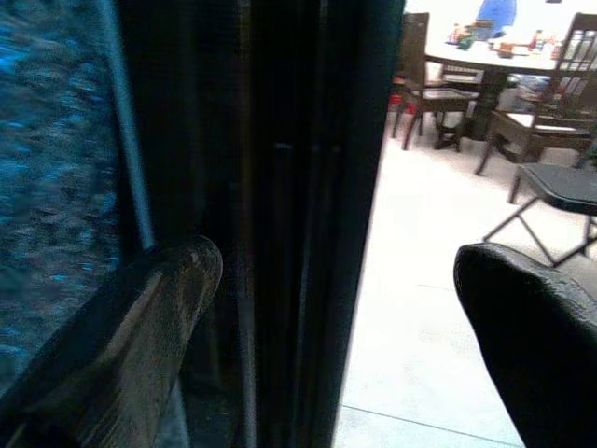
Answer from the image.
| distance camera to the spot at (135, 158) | 4 inches. |
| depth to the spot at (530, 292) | 3 inches. |
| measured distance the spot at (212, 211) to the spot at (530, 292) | 3 inches. |
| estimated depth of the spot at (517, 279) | 3 inches. |
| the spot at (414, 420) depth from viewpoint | 36 inches. |
